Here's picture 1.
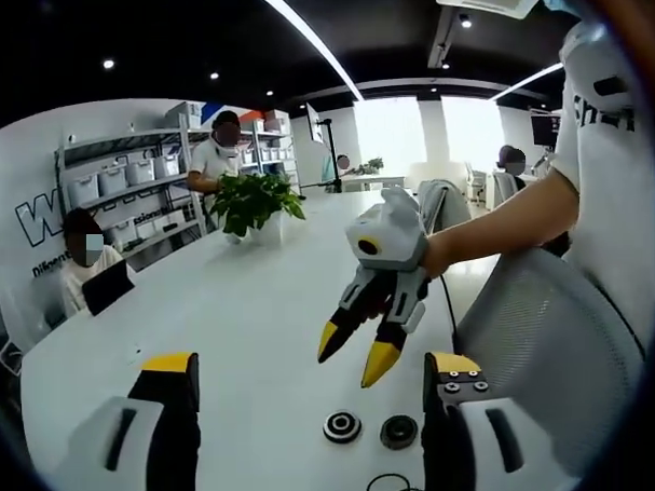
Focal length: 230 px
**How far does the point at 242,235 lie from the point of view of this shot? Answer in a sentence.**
From the viewpoint of this photo, the point at 242,235 is 83 cm away.

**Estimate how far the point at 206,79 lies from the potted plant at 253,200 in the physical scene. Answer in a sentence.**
The estimated distance from the point at 206,79 to the potted plant at 253,200 is 351 cm.

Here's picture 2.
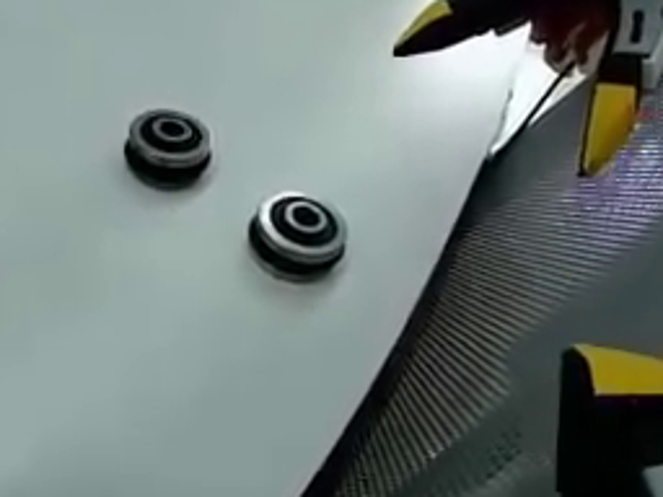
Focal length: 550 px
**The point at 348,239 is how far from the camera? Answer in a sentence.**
The point at 348,239 lies at roughly 27 cm from the camera.

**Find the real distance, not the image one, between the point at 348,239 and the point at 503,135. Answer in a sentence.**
As the crow flies, the point at 348,239 to the point at 503,135 is 22 cm.

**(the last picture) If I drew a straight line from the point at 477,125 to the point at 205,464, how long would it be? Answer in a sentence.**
The Euclidean distance from the point at 477,125 to the point at 205,464 measures 32 cm.

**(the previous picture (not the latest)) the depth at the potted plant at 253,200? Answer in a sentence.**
Measured from the camera, the potted plant at 253,200 is 78 cm away.

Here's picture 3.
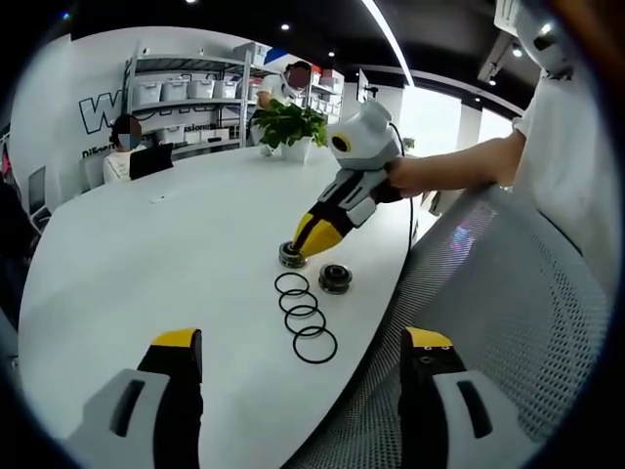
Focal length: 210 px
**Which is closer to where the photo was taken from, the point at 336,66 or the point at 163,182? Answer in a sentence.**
Of the point at 163,182 and the point at 336,66, the one nearer the lens is the point at 163,182.

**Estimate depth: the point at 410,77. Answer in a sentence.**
The estimated depth of the point at 410,77 from the camera is 341 cm.

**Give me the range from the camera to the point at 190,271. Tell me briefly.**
The point at 190,271 is at a depth of 25 cm.

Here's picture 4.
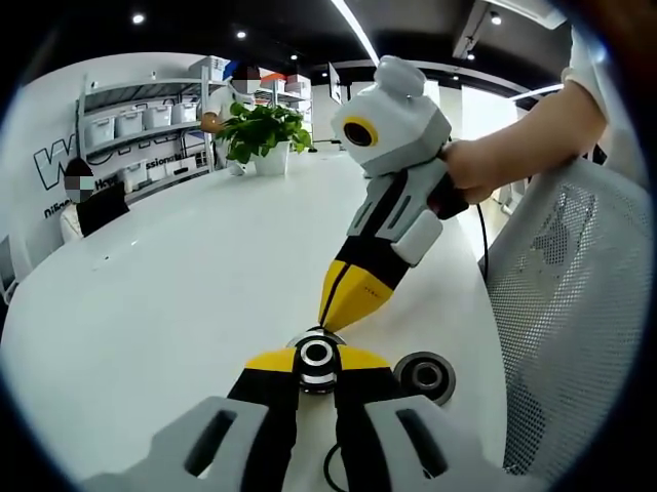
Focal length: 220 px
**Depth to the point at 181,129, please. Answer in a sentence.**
From where the picture was taken, the point at 181,129 is about 172 cm away.

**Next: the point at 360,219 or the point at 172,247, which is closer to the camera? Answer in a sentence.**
Between the point at 360,219 and the point at 172,247, the one closer to the camera is the point at 360,219.

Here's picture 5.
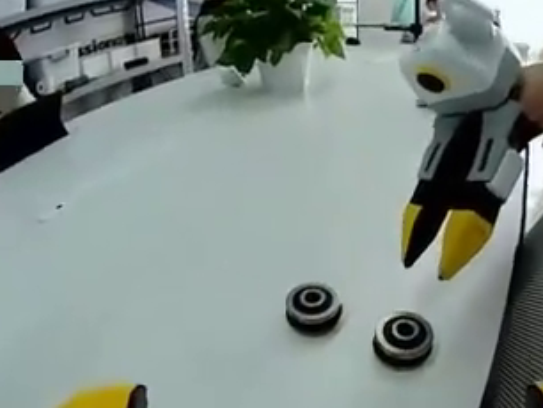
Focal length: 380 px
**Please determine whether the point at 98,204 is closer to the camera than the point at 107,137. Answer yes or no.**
yes

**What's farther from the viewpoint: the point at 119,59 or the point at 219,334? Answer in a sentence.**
Of the point at 119,59 and the point at 219,334, the one with the larger depth is the point at 119,59.

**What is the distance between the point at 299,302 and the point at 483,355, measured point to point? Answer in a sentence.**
In the real scene, the point at 299,302 and the point at 483,355 are separated by 15 cm, point to point.

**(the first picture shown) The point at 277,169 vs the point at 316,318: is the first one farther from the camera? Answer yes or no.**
yes

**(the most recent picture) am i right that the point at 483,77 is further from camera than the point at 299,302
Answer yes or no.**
no

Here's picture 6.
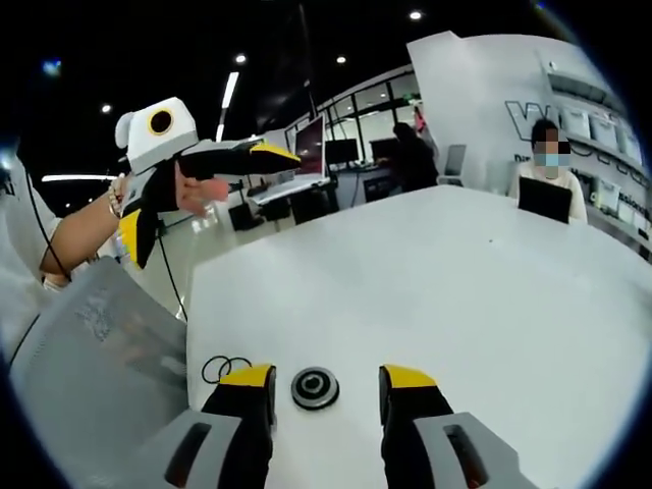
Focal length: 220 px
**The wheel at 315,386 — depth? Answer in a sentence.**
Along the camera's viewing axis, the wheel at 315,386 is 17 cm out.

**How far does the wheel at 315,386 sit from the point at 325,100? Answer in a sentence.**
distance from the point at 325,100 to the wheel at 315,386 is roughly 477 cm

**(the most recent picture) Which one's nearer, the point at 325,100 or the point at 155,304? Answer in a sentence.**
Of the point at 325,100 and the point at 155,304, the lower depth value goes to the point at 155,304.

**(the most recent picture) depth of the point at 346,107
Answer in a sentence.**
The camera is separated from the point at 346,107 by 342 cm.

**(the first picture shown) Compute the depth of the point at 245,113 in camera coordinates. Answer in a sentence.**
Along the camera's viewing axis, the point at 245,113 is 387 cm out.

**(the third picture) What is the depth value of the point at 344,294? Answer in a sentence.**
Looking through the camera, the point at 344,294 is about 25 cm away.

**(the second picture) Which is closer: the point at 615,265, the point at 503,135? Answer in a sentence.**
Of the point at 615,265 and the point at 503,135, the camera is closer to the point at 615,265.

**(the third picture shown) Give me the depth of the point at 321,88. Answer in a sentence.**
The distance between the camera and the point at 321,88 comes out to 343 cm.

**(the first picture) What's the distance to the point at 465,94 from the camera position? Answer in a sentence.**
The range from the camera to the point at 465,94 is 404 cm.

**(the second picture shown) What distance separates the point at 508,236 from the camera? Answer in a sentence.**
The range from the camera to the point at 508,236 is 30 cm.

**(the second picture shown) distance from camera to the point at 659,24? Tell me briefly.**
The camera depth at the point at 659,24 is 25 cm.

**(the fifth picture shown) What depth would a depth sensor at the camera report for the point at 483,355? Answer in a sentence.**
The distance between the camera and the point at 483,355 comes out to 23 cm.

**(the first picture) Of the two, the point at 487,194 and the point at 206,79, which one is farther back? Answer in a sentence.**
Of the point at 487,194 and the point at 206,79, the more distant from the viewpoint is the point at 487,194.

